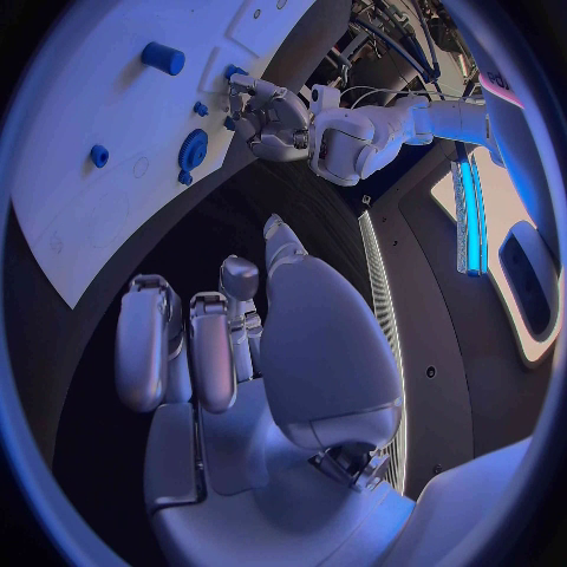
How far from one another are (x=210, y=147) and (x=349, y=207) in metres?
2.93

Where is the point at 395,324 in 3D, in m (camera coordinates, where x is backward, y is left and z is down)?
(-1.324, -1.153, 0.327)

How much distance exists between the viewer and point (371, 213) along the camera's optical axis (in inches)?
97.99

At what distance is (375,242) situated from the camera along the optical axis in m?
2.11

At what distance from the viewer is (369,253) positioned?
213.1 centimetres

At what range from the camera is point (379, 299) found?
1626 millimetres

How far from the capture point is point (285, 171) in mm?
1644

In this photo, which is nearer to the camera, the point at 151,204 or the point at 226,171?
the point at 151,204

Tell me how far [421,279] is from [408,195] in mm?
1273

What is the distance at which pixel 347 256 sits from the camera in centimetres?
178.7

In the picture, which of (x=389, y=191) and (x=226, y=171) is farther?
(x=389, y=191)

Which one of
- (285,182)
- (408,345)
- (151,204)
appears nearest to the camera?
(151,204)

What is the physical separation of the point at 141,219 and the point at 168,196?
63mm

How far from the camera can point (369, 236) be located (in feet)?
7.48

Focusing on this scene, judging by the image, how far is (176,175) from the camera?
0.22m

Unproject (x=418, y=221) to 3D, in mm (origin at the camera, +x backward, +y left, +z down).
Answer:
(-1495, -1755, -623)

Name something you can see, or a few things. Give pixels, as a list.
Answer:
- board [118, 201]

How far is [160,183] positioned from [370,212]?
3.12m
